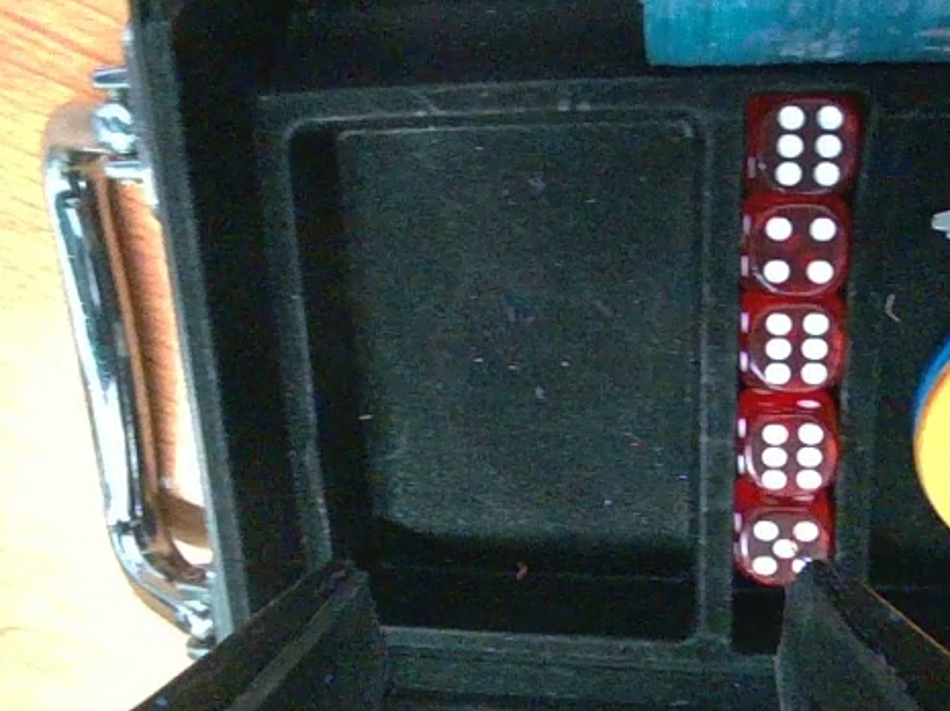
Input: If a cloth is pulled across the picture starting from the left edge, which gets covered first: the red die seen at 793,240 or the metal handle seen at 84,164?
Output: the metal handle
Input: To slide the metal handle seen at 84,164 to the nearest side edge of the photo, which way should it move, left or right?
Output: left
